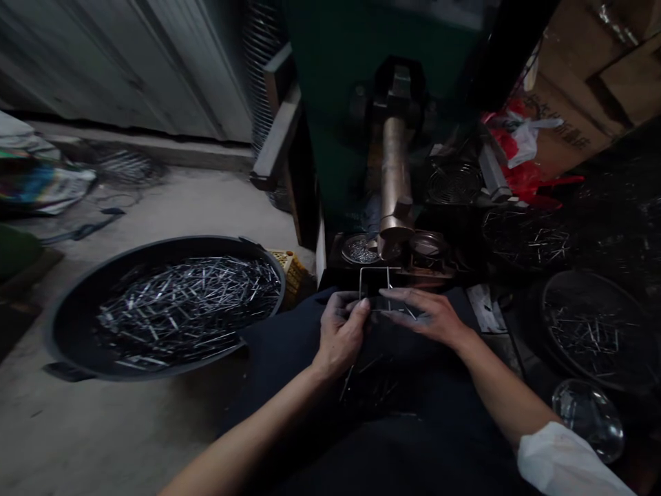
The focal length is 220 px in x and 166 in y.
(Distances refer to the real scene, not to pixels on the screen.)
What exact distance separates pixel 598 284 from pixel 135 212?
1950 millimetres

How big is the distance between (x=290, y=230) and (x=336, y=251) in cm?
43.0

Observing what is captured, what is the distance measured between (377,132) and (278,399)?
55.0 centimetres

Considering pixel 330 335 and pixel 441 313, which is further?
pixel 330 335

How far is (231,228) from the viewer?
4.092ft

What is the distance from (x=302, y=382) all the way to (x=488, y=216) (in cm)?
79.0

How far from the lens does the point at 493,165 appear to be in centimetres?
31.6

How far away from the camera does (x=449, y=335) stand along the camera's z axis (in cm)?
26.7

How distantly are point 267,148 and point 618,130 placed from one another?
1151 mm

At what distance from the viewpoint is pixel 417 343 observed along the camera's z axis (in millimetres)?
399

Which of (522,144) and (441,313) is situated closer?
(441,313)

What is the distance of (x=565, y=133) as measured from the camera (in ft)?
1.84

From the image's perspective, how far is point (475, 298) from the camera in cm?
70.9

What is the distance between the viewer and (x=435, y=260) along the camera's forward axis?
0.80 meters

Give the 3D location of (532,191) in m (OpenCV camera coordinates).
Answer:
(0.729, -0.280, 0.611)

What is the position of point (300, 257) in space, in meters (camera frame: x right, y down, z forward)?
(-0.127, 0.064, 1.153)

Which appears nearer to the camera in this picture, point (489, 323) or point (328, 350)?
point (328, 350)

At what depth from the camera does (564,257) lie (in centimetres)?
52.1

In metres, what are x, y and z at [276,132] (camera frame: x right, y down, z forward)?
(-0.079, -0.244, 0.391)

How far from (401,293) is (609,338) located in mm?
723

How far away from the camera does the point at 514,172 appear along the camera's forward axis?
0.63m
